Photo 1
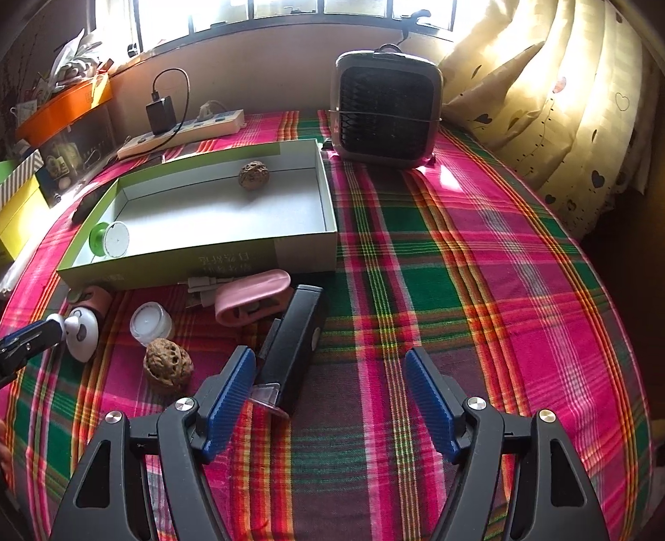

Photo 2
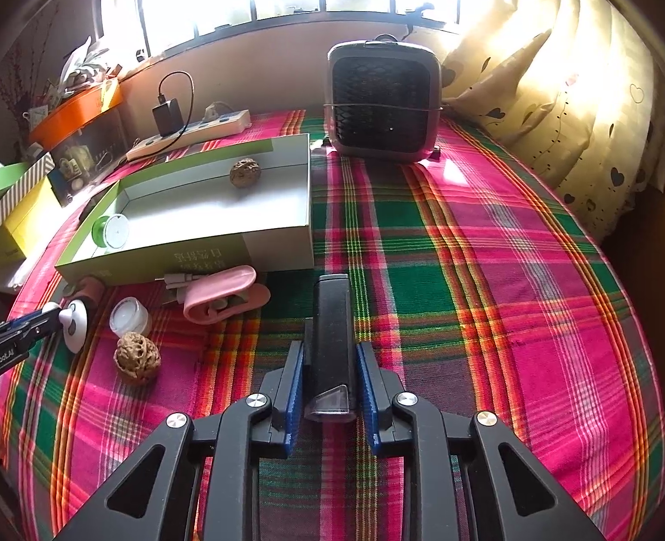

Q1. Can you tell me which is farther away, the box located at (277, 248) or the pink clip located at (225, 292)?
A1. box

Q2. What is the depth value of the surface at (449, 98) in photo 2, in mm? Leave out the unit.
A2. 382

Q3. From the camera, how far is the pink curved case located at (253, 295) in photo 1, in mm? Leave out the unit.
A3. 136

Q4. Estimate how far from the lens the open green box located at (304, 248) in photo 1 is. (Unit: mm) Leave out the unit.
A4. 157

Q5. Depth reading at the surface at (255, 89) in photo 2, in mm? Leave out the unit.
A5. 447

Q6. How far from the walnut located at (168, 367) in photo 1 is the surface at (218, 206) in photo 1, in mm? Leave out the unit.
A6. 163

